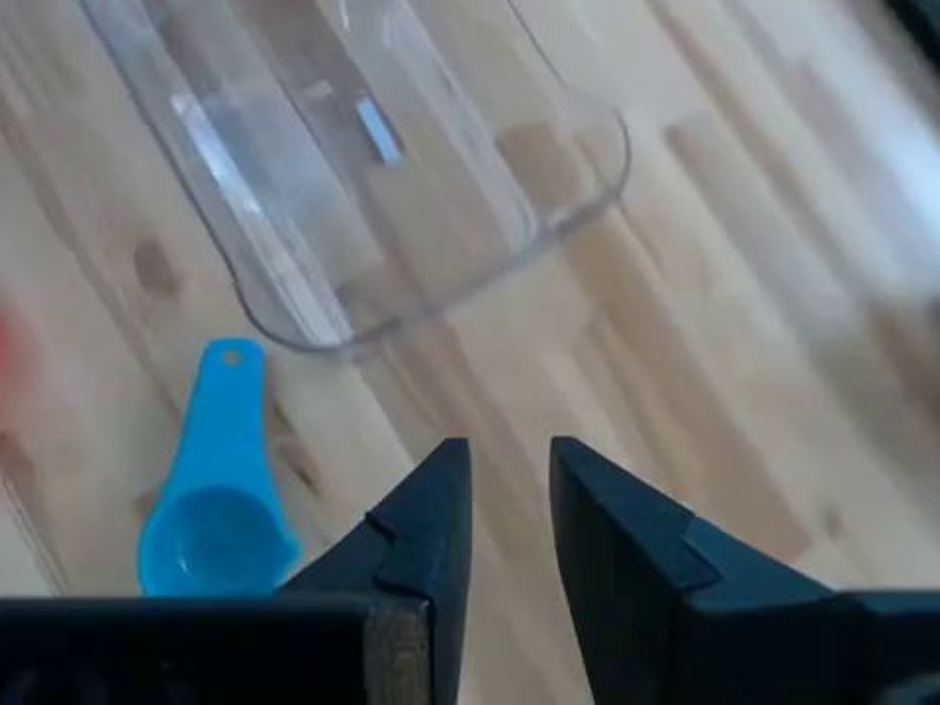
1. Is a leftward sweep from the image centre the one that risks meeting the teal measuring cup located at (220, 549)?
yes
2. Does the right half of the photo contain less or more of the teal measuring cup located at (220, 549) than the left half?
less
